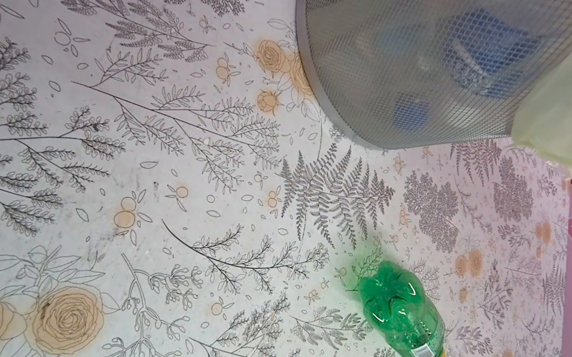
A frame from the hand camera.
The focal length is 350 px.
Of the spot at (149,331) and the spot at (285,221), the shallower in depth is the spot at (149,331).
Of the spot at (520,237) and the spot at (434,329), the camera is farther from the spot at (520,237).
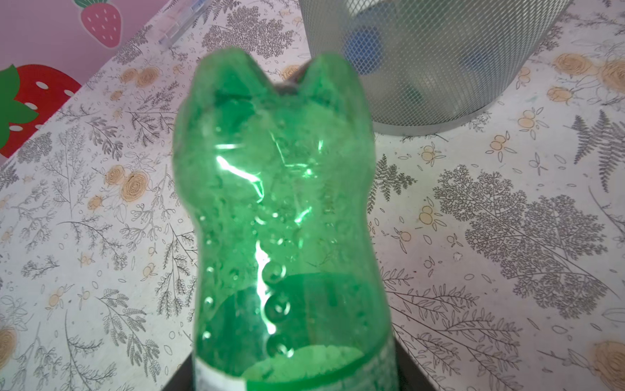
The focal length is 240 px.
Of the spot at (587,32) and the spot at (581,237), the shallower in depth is the spot at (581,237).
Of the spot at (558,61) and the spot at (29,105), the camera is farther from the spot at (29,105).
